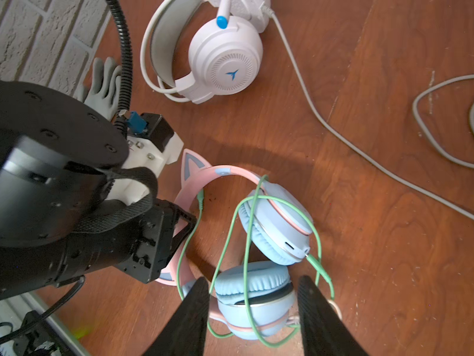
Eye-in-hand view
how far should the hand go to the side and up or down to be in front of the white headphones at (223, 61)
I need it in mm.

That's 32 millimetres to the left and 92 millimetres up.

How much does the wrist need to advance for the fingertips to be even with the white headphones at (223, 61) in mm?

Roughly 216 millimetres ahead of the tips.

